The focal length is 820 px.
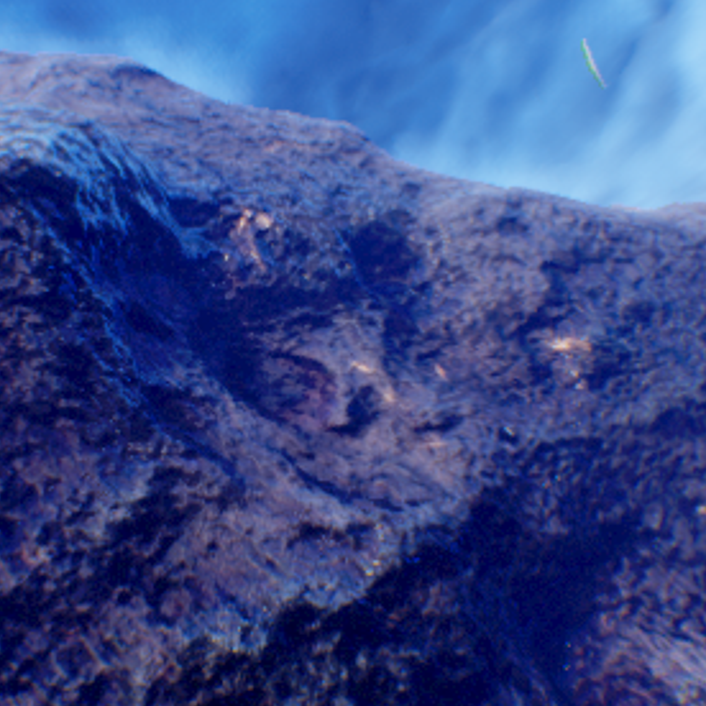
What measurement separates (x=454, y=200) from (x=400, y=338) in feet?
3.79

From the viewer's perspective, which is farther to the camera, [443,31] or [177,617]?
[443,31]

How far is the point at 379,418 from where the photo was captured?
4.67 meters

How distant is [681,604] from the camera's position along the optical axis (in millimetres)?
4640

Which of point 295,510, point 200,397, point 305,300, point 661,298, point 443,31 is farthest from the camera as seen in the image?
point 443,31

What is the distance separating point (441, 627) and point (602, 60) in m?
13.6

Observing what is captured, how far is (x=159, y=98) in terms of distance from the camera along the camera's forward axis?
595 cm

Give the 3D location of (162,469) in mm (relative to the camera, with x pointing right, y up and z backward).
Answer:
(-924, -550, -3794)

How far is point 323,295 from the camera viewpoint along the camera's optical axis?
5.26 m

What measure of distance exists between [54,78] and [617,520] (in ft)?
15.9

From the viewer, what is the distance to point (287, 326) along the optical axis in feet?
16.6

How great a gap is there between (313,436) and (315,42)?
7.70 m

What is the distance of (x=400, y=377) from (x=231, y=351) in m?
1.02

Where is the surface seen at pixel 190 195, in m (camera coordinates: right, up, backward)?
(-1.06, 1.00, -5.11)

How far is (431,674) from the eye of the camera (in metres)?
3.67

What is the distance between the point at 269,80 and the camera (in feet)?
35.6

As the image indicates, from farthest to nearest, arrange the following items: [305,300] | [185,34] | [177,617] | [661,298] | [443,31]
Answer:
[443,31] > [185,34] > [661,298] > [305,300] > [177,617]

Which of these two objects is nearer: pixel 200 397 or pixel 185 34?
pixel 200 397

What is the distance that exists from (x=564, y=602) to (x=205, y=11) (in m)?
7.56

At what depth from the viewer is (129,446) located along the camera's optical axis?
3.83m

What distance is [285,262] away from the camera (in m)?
5.15

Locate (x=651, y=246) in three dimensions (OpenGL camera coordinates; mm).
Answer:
(1917, 708, -5764)

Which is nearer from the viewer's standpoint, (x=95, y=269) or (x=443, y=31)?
(x=95, y=269)
